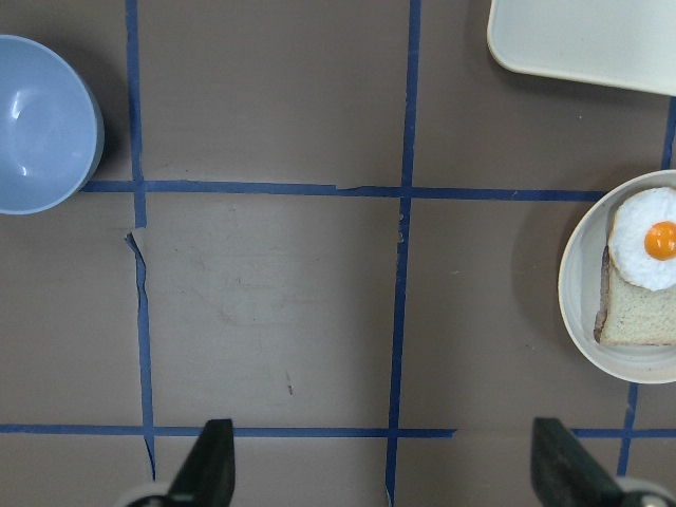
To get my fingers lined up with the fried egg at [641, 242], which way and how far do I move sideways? right 9.9 inches
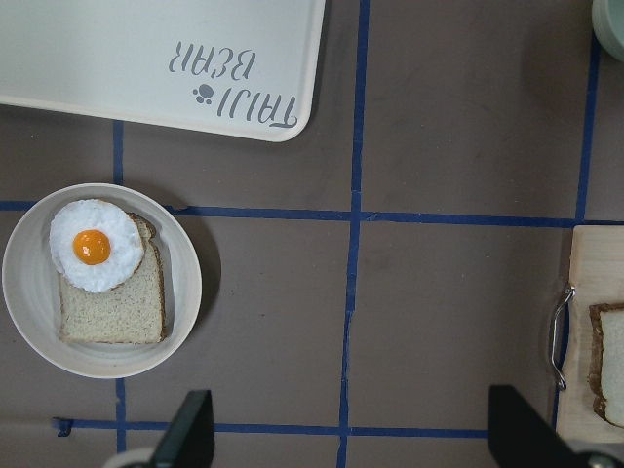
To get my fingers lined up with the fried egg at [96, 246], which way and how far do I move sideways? left 8.8 inches
